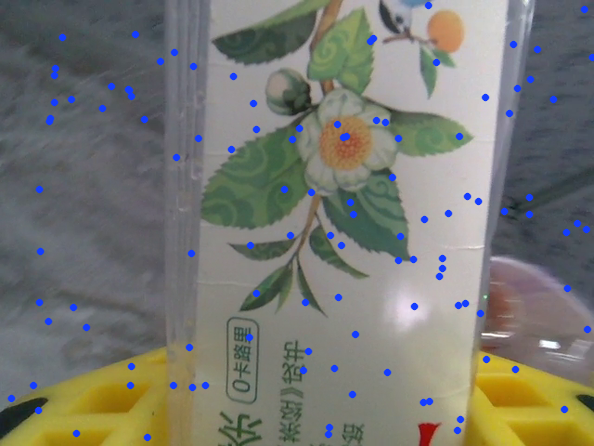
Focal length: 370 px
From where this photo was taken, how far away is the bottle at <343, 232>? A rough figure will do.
2 inches.
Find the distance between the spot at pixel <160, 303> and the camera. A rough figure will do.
Around 17 inches.
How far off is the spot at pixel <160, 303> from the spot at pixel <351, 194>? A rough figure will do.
The distance is about 17 inches.
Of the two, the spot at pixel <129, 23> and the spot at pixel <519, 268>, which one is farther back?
The spot at pixel <129, 23>, by depth.
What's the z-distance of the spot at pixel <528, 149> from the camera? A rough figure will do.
Maybe 29 inches.
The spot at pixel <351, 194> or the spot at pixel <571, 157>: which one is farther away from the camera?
The spot at pixel <571, 157>, by depth.
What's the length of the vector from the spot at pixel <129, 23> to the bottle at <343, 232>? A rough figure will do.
It comes to 25 inches.
